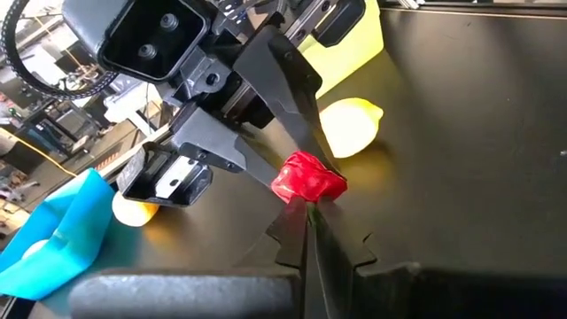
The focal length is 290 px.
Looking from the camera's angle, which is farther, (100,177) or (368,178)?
(100,177)

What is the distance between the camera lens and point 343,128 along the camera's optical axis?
0.251 metres

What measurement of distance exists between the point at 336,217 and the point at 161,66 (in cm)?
12.4

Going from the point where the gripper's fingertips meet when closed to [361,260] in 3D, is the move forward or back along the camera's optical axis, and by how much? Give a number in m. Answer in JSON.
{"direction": "back", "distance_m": 0.049}

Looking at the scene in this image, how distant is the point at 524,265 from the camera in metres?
0.146

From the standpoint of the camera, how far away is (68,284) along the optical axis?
373mm

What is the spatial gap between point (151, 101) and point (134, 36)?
5.357ft

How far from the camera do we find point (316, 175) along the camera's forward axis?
0.399ft

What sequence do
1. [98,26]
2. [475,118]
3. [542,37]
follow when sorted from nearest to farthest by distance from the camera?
[98,26]
[475,118]
[542,37]

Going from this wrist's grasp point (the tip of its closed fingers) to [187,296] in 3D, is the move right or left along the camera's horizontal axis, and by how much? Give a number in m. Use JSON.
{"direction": "left", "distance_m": 0.022}

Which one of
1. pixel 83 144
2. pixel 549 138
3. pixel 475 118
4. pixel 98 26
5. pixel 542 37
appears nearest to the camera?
pixel 98 26

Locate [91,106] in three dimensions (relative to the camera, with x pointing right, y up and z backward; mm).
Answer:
(-3130, 892, -4597)

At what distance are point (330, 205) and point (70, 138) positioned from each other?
5461mm

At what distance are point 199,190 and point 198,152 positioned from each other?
0.189 feet

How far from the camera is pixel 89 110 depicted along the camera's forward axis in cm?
459.5

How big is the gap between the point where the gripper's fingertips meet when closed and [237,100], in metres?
0.093

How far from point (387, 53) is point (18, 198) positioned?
500.1 centimetres

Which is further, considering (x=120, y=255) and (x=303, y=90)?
(x=120, y=255)

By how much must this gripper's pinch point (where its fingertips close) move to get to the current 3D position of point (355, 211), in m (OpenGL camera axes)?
(0.045, -0.020, -0.115)

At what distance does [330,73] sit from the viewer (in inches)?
14.52

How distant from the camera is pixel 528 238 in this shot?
154 mm

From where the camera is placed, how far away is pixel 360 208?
0.224 m

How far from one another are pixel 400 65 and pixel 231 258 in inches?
11.22

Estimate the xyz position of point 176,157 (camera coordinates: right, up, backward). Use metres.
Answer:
(-0.070, 0.003, -0.185)

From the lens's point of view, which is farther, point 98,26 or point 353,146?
point 353,146

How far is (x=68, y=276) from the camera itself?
37.2cm

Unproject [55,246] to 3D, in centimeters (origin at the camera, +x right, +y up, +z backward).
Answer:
(-28.2, -10.4, -34.8)
